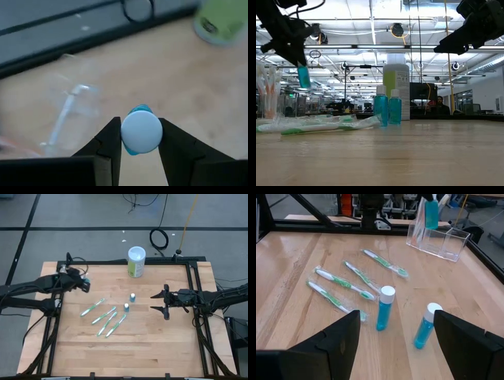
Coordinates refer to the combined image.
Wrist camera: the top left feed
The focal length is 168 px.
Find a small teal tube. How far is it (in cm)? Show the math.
Location: (140, 133)
Opposite edges: (130, 111), (151, 151)
Size in the image = sqrt((151 - 130)**2 + (151 - 111)**2) = 45 px
Actual size ~ 2.3 cm
Depth = focal length * actual size / size in the image = 168 * 2.3 / 45 = 8.6 cm
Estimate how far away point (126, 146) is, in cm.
8.9
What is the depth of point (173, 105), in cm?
29.9
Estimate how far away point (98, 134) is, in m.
0.081
